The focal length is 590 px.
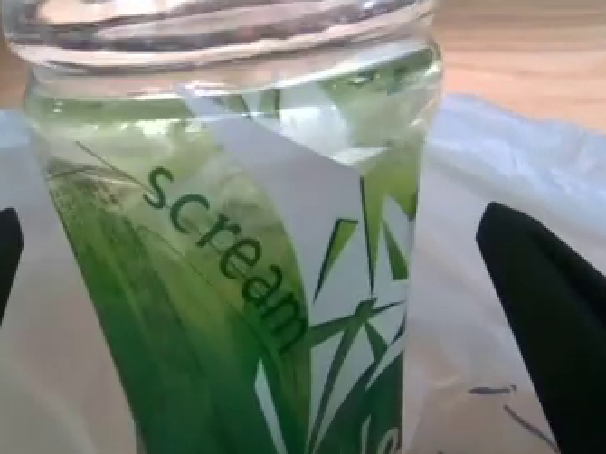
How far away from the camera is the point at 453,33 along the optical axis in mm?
422

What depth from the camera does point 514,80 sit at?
0.432 meters

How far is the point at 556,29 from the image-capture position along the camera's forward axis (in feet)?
1.358

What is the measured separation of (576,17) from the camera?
40.9 cm
